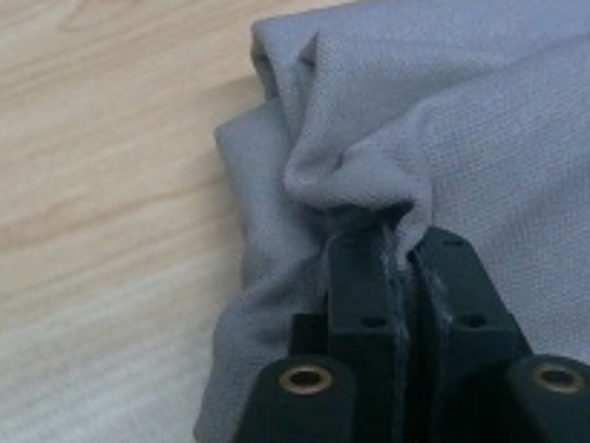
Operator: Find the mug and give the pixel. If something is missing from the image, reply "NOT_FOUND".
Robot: NOT_FOUND
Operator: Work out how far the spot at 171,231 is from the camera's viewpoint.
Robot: 131mm
